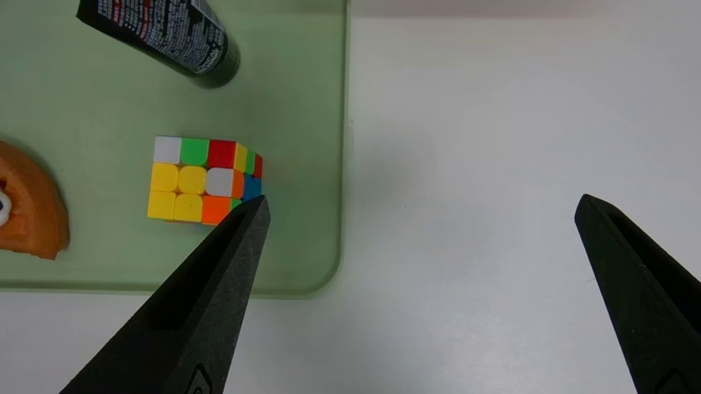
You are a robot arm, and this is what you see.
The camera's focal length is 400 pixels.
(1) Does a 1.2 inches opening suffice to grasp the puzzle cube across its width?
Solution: No.
